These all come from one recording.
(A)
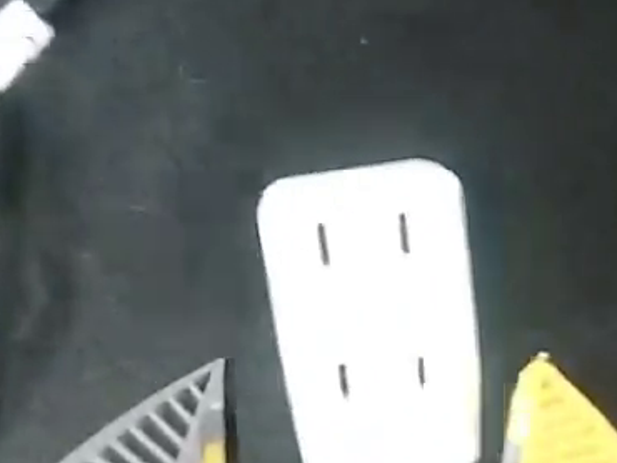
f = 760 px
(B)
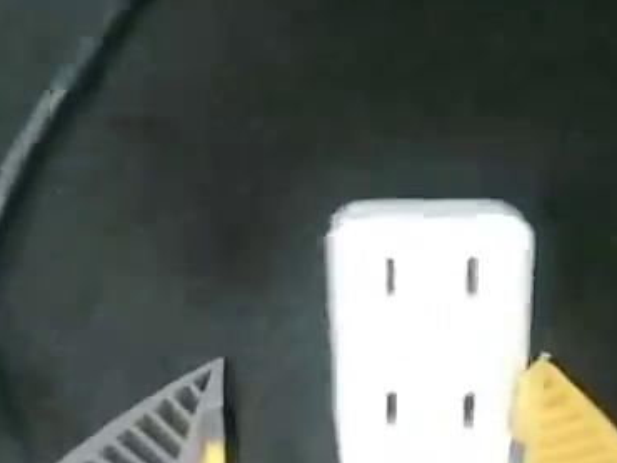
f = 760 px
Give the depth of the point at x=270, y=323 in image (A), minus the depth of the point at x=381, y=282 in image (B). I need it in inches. 0.9 inches.
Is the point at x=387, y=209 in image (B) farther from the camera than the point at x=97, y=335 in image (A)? No.
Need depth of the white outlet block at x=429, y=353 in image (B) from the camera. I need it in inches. 4.7 inches.
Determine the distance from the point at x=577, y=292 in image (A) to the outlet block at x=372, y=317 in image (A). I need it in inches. 1.6 inches.
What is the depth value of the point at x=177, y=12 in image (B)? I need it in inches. 5.1 inches.
